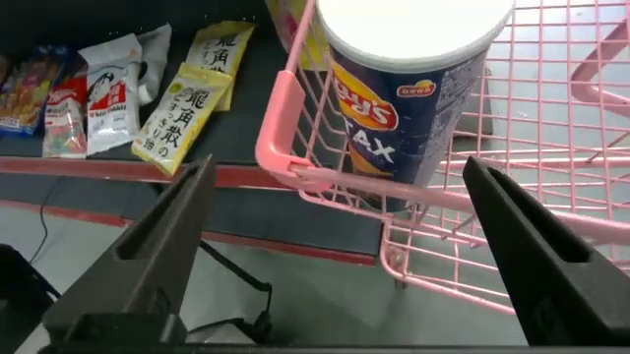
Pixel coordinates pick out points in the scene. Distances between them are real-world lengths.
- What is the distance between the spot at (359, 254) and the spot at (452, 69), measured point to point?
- 0.711 m
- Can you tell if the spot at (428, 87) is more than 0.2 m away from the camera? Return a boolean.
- false
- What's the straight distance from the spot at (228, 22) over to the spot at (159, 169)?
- 0.310 m
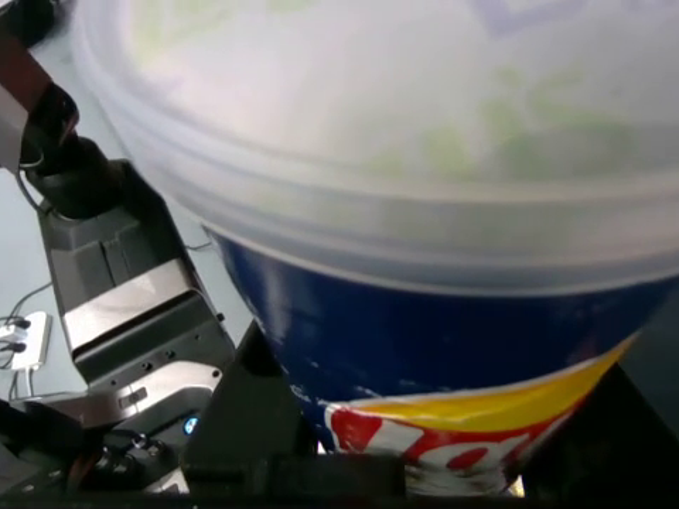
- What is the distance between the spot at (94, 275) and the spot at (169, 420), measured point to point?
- 0.206 m
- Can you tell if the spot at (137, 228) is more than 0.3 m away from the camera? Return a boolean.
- true
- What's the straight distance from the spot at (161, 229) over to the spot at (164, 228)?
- 0.004 m
